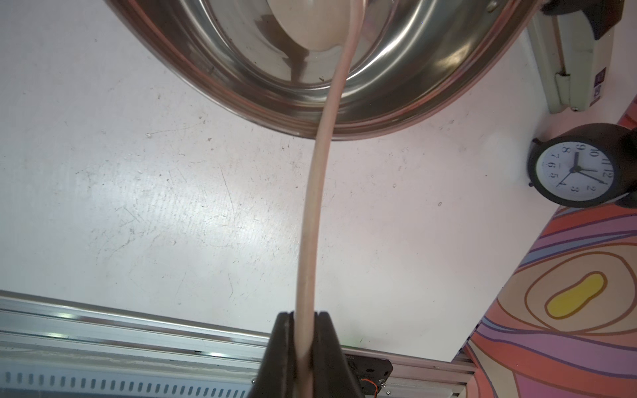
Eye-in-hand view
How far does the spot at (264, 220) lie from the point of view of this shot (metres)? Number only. 0.267
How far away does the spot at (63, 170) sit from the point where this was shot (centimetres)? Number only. 21.4
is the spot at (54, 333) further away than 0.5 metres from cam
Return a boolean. False
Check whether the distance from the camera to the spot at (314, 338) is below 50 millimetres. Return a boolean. False
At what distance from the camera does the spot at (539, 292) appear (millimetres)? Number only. 394
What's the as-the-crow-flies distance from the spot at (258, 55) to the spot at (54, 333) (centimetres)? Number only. 37.9
